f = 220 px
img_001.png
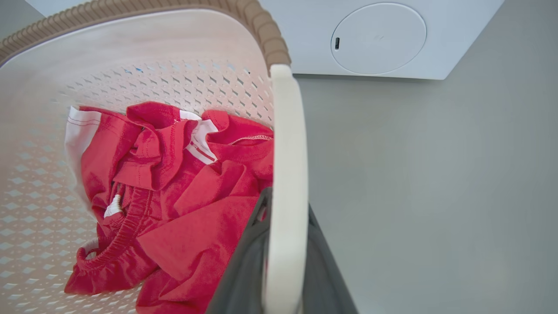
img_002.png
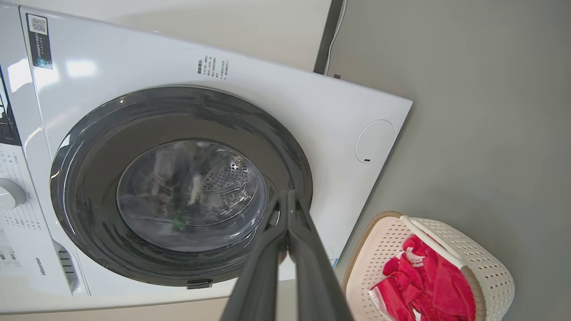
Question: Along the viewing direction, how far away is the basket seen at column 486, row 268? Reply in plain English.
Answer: I'd say 27.9 cm.

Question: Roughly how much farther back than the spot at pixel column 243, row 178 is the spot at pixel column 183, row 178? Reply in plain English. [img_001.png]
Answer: The spot at pixel column 183, row 178 is farther by 2.6 cm.

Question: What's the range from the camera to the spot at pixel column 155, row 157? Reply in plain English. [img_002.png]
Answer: Looks like 40.5 cm.

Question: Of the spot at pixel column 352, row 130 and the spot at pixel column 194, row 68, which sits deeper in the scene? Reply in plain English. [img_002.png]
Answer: The spot at pixel column 352, row 130 is more distant.

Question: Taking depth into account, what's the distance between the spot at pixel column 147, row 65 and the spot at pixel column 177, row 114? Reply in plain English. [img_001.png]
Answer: 5.0 cm

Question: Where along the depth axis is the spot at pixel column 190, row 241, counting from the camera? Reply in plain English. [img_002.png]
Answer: Estimated at 53.6 cm.

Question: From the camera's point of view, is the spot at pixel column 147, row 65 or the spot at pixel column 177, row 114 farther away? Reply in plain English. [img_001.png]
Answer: The spot at pixel column 177, row 114 is farther.

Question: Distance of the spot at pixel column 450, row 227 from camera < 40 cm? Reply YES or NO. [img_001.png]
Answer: YES.

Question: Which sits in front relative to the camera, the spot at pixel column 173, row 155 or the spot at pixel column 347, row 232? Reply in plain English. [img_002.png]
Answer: The spot at pixel column 173, row 155 is closest.

